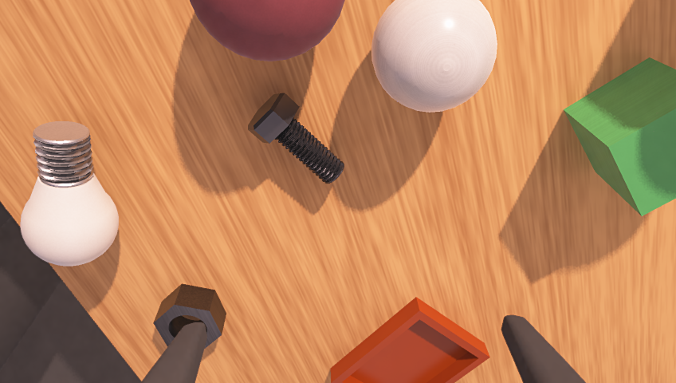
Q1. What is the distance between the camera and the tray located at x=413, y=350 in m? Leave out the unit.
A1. 0.365

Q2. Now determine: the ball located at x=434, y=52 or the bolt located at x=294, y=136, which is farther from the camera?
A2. bolt

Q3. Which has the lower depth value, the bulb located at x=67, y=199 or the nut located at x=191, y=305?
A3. bulb

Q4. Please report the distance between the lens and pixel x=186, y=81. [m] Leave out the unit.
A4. 0.260

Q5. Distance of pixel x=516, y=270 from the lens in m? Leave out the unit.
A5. 0.334

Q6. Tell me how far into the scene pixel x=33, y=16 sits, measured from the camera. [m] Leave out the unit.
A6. 0.241

